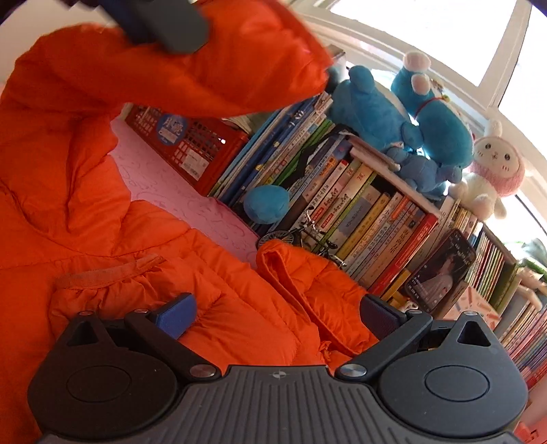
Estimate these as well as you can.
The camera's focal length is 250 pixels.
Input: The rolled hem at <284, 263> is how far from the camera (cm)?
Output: Approximately 26.0 centimetres
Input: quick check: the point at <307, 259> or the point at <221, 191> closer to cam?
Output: The point at <307, 259>
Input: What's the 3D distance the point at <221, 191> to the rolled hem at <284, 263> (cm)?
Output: Approximately 26.2 centimetres
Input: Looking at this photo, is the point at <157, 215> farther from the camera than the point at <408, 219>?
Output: Nope
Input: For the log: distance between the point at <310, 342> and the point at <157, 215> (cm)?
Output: Approximately 17.0 centimetres
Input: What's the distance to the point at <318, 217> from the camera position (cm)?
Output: Approximately 45.7 centimetres
